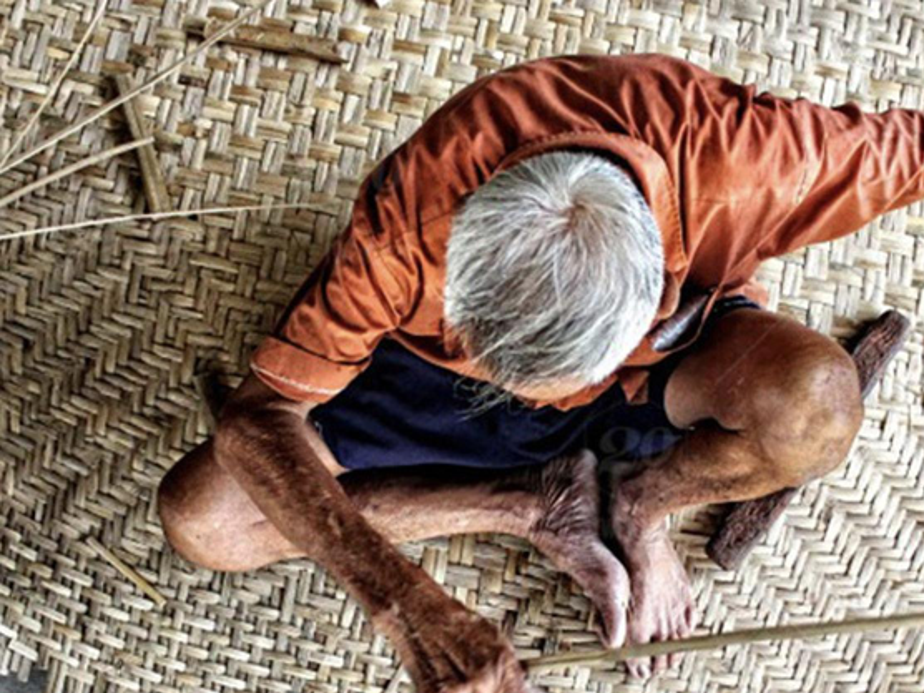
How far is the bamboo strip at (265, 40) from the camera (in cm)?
174.6
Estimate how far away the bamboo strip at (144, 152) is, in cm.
172.2
